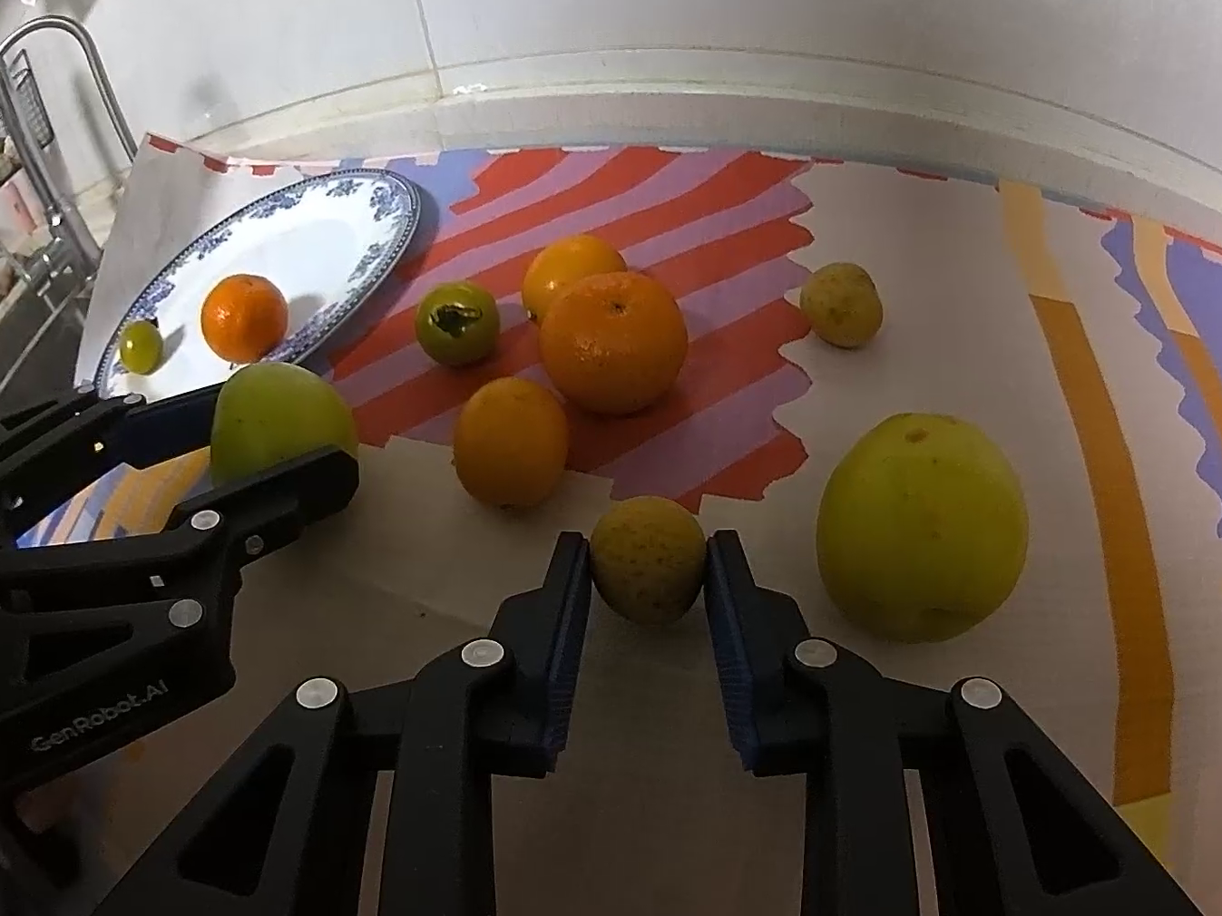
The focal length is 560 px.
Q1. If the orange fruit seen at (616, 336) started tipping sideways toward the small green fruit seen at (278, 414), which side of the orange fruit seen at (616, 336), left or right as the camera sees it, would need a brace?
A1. Left

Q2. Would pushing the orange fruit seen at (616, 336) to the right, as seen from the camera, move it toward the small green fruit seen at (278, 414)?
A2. No

